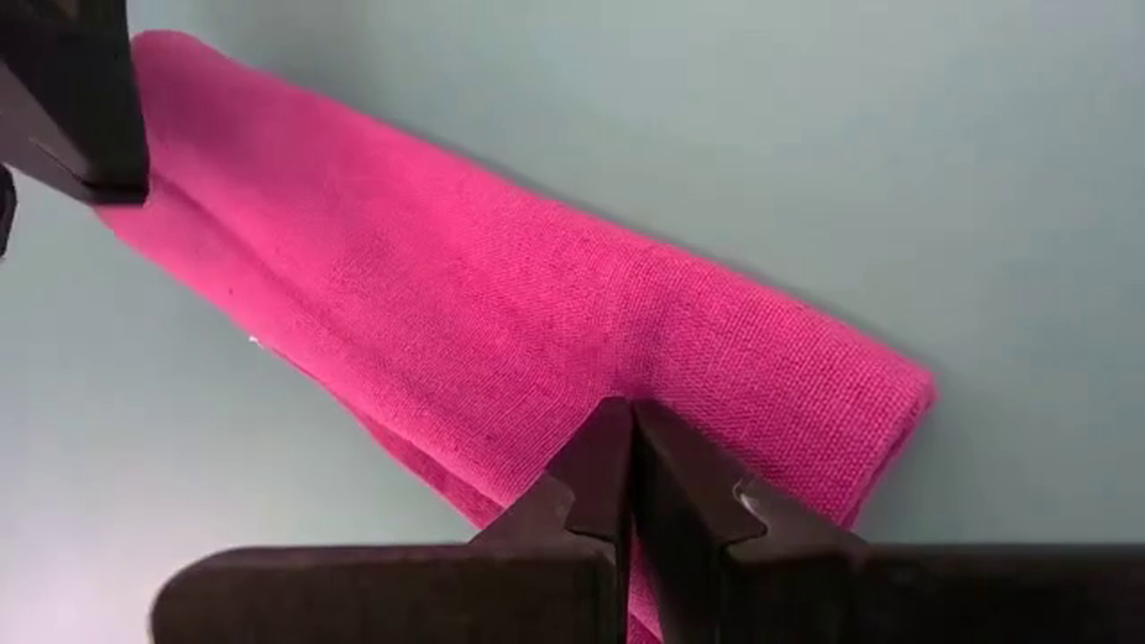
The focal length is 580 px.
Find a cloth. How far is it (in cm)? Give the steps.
Position in the image: (471, 306)
Endpoints: (422, 477), (543, 198)
Apparent span = sqrt((543 - 422)^2 + (477 - 198)^2) = 304 px
Real span: about 6.9 cm
Distance from the camera = focal length * real span / apparent span = 580 * 6.9 / 304 = 13.2 cm
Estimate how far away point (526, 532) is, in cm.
6.1
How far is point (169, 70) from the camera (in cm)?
16.4
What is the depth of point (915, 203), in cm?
8.8
